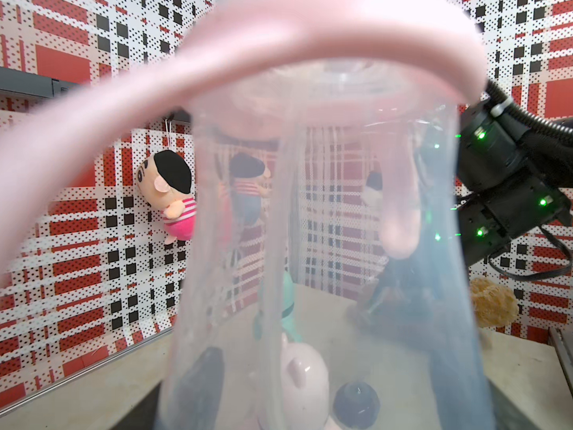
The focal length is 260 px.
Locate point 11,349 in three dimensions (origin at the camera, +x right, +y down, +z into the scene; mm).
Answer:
(-445, 206, 517)

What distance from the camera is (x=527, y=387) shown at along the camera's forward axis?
385mm

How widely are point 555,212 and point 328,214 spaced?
22.5cm

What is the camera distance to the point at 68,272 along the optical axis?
1.824 feet

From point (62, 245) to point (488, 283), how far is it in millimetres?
834

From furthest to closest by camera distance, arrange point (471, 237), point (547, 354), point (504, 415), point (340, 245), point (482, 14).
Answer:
point (482, 14) > point (547, 354) > point (471, 237) > point (340, 245) > point (504, 415)

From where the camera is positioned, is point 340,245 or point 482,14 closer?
point 340,245

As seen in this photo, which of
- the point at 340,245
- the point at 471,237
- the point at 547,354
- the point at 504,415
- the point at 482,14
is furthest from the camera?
the point at 482,14

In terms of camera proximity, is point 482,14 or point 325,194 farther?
point 482,14

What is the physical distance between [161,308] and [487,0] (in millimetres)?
1025

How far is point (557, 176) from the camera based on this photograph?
0.203m

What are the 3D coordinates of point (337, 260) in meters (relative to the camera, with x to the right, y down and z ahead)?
(0.027, 0.022, 0.133)

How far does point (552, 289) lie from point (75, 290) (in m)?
0.982

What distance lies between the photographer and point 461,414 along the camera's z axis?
0.066 meters

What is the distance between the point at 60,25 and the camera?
49.1cm

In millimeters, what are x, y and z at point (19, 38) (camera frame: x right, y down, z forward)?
(-400, -254, 460)

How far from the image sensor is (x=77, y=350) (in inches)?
23.00

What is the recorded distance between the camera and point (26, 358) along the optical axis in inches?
20.94

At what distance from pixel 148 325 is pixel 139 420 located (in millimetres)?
702

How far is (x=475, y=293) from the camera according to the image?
49.0cm

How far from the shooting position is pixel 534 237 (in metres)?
0.527

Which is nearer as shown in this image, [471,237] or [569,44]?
[471,237]

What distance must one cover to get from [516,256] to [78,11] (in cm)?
98.5
